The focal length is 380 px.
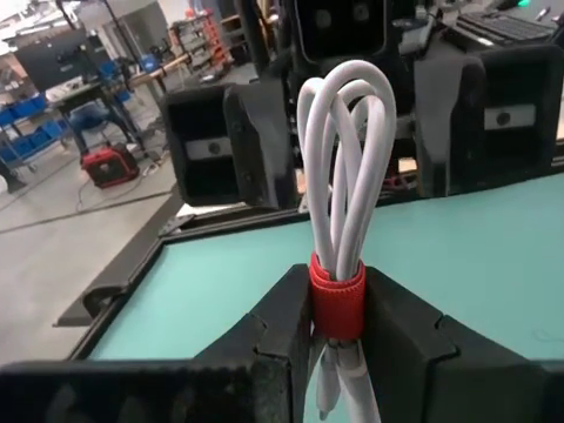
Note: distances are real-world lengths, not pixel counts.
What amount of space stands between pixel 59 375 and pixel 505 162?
0.653 ft

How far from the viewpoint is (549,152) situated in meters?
0.176

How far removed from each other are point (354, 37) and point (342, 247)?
0.505 ft

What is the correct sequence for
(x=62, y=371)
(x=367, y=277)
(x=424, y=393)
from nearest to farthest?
(x=62, y=371)
(x=424, y=393)
(x=367, y=277)

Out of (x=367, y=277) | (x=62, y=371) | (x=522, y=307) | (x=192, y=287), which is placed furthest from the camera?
(x=192, y=287)

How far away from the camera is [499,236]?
56.8cm

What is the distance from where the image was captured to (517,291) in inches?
18.19

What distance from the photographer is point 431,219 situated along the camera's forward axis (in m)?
0.665

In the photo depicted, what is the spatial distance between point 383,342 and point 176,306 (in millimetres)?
613

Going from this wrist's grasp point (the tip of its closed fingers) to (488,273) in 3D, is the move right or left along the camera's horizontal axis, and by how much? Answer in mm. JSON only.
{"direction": "right", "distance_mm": 269}

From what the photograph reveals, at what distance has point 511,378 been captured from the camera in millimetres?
38

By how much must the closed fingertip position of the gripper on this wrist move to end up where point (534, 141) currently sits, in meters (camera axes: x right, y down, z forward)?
(0.106, -0.054, 0.067)

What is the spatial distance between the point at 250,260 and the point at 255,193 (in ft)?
1.690

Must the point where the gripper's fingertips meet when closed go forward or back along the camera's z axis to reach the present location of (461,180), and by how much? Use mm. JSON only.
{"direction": "forward", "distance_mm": 70}

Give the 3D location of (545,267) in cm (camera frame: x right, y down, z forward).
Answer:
(35.1, 7.4, 48.4)

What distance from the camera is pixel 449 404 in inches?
2.01

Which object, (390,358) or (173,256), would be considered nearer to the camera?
(390,358)

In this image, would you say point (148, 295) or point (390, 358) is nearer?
point (390, 358)

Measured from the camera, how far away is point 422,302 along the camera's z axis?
7.8 centimetres

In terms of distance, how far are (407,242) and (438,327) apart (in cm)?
58.5

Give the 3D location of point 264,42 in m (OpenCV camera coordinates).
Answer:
(-0.043, -0.441, 1.001)

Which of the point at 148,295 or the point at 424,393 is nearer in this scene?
the point at 424,393

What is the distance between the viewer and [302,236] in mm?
725

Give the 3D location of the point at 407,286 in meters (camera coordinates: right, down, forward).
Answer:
(0.179, 0.107, 0.534)

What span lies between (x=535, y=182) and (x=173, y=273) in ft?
2.274

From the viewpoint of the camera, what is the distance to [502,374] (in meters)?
0.040

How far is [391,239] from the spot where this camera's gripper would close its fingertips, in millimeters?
565
